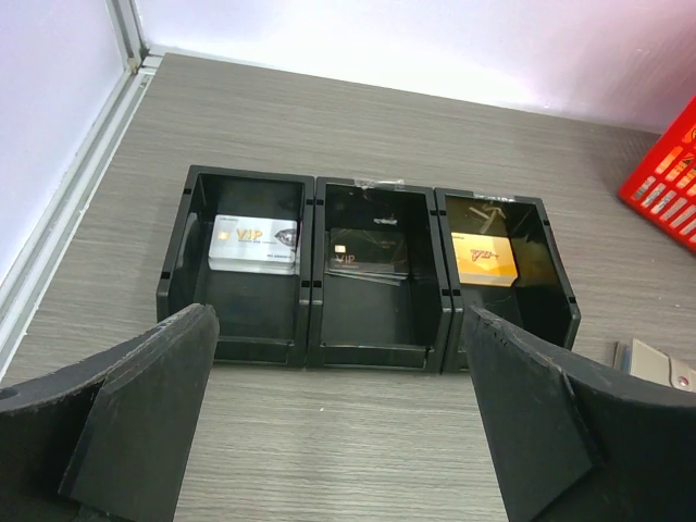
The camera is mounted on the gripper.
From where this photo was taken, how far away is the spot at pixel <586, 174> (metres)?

Looks like 0.600 m.

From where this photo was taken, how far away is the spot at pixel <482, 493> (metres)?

Looks like 0.356 m.

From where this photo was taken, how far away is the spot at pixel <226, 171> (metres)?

Looks like 0.399 m.

